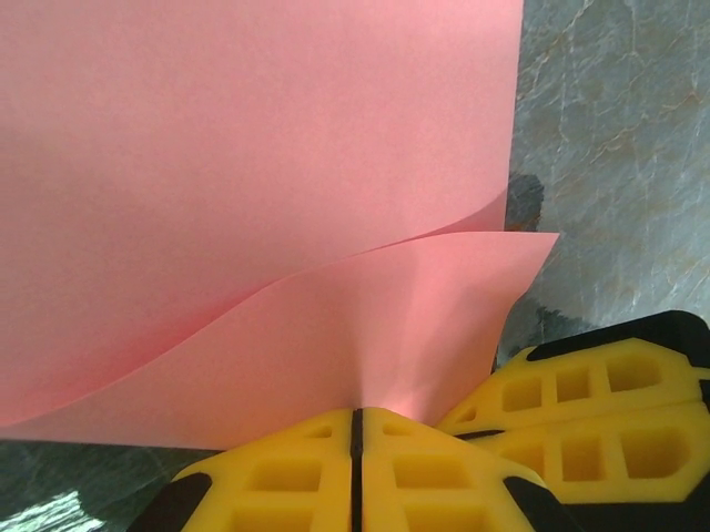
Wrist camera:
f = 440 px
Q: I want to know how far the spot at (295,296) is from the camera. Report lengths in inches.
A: Its depth is about 2.8 in.
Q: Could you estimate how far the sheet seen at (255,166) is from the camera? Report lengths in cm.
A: That's 6.1 cm.
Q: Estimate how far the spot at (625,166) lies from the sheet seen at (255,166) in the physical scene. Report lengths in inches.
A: Somewhere around 4.2 in.
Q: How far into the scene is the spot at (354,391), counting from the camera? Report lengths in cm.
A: Estimated at 8.8 cm.
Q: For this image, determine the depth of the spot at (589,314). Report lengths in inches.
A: Roughly 5.6 in.
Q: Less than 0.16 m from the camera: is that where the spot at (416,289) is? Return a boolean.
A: True
